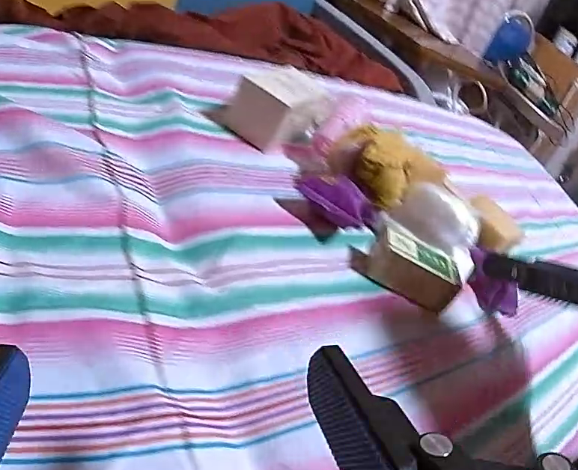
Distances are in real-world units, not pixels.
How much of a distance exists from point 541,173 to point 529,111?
3.661 ft

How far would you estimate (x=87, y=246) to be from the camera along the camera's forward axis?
0.236m

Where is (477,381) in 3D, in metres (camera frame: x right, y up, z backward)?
(0.139, -0.101, -0.299)

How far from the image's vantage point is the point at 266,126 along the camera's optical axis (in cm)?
38.1

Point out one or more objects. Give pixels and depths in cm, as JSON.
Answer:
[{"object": "striped cloth", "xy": [147, 225], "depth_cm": 27.1}]

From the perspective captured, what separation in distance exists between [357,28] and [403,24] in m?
0.302

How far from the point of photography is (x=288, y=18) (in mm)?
732

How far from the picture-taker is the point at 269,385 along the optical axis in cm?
22.8

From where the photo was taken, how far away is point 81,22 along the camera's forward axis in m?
0.441

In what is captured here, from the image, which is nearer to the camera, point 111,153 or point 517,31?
point 111,153

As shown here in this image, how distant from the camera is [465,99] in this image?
1.380m

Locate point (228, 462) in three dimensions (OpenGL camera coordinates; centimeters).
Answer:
(-2.2, -10.2, -18.9)

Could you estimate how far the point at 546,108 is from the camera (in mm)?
1703

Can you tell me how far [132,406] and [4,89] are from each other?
0.280 meters

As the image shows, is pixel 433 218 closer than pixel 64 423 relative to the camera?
No

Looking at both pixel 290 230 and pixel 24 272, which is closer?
pixel 24 272

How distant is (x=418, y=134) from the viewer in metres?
0.610

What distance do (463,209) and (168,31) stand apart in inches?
14.68
